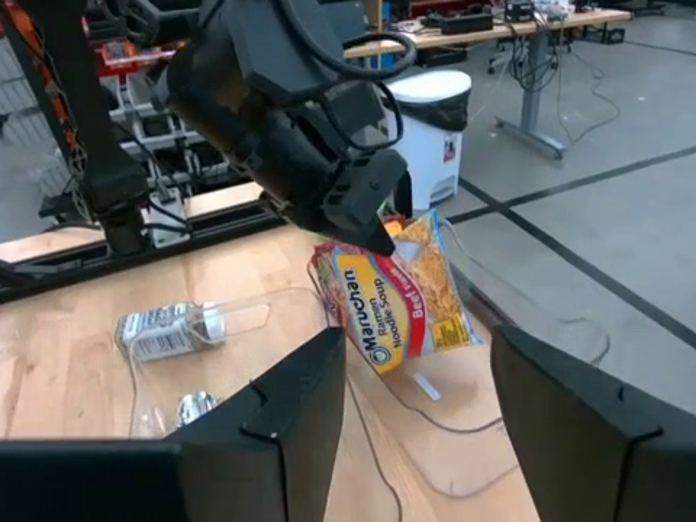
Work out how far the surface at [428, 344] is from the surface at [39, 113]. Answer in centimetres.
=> Roughly 260.6 cm.
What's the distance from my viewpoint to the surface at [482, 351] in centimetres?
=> Roughly 49.4 cm.
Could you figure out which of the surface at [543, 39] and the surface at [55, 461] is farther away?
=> The surface at [543, 39].
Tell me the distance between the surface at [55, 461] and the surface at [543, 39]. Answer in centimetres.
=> Roughly 304.0 cm.
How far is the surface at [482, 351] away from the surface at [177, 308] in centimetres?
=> Roughly 34.0 cm.
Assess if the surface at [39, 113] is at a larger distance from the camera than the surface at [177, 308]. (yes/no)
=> Yes.
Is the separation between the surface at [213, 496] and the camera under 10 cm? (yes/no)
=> Yes.
